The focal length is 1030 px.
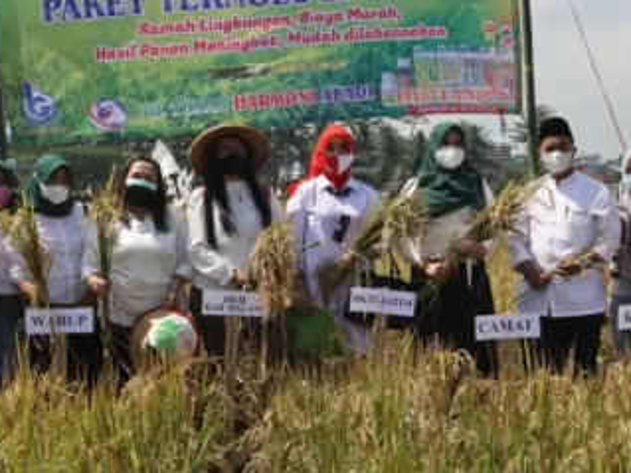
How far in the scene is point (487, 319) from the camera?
14.8ft

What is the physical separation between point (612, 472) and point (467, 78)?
6.01 m

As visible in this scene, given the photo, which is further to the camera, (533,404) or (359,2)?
(359,2)

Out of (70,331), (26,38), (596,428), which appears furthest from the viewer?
(26,38)

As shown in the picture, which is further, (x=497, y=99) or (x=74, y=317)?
(x=497, y=99)

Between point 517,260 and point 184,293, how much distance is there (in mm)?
1697

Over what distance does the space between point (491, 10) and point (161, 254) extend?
491cm

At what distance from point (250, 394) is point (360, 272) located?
0.90 meters

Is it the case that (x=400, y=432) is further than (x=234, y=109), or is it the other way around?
(x=234, y=109)

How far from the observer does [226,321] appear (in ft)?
15.6

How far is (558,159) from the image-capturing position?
5.10m

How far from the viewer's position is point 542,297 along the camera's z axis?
5144mm

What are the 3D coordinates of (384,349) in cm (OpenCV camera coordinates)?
(31, 50, 460)

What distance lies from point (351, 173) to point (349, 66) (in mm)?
3792

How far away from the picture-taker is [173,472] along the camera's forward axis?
12.1ft

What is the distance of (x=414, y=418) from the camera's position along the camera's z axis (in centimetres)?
383

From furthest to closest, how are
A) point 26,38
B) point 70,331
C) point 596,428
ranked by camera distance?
1. point 26,38
2. point 70,331
3. point 596,428

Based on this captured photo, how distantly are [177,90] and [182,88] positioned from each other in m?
0.06

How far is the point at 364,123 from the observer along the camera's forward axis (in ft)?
32.3

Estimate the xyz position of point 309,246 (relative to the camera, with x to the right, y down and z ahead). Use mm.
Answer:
(-29, 48, 5086)

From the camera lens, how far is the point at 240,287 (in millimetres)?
4974

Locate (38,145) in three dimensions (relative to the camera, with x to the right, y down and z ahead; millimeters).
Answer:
(-2403, -792, 9047)

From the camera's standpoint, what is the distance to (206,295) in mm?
4443
